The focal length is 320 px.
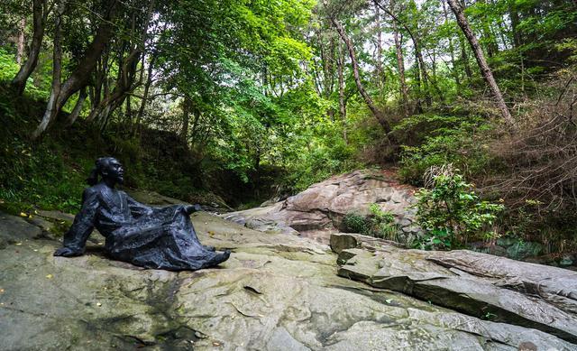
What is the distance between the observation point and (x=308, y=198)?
10047mm

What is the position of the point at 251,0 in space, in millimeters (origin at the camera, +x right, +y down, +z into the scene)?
(-1158, -5415, 9859)

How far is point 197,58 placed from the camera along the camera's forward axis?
8.58 meters

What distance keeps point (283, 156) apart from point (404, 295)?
1183 cm

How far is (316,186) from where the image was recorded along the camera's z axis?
10.9 metres

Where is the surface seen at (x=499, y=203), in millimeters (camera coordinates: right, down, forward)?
(4513, 597, 6797)

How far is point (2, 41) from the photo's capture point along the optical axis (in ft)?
36.6

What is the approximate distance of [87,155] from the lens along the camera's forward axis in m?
9.23

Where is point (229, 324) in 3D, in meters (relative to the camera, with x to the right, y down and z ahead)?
(-0.52, 1.30, 2.79)

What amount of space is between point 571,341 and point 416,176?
6.78 meters

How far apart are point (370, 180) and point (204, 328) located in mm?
8260

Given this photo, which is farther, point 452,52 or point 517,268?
point 452,52

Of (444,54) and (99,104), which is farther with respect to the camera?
(444,54)

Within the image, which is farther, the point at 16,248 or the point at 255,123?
the point at 255,123

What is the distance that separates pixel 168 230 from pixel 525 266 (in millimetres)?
4397

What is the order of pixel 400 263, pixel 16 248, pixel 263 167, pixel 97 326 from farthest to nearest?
pixel 263 167, pixel 400 263, pixel 16 248, pixel 97 326

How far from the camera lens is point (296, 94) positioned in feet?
51.5

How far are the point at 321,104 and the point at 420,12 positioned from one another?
17.1ft

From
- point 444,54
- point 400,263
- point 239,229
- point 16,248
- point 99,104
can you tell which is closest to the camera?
point 16,248

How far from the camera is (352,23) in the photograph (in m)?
17.2

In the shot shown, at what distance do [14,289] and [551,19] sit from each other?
13651 millimetres

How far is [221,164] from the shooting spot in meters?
15.3

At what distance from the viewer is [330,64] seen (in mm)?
20828
